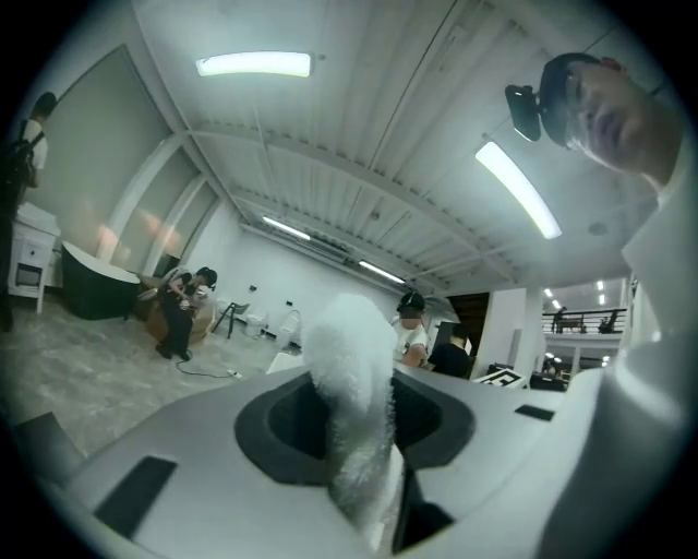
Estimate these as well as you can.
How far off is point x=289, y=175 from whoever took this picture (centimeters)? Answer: approximately 219.1 cm
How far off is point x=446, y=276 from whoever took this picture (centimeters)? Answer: approximately 341.2 cm
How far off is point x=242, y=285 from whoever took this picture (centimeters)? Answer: approximately 401.3 cm
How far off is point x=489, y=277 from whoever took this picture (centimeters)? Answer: approximately 252.2 cm
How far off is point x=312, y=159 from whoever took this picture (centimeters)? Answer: approximately 156.7 cm
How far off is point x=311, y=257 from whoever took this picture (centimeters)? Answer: approximately 455.3 cm
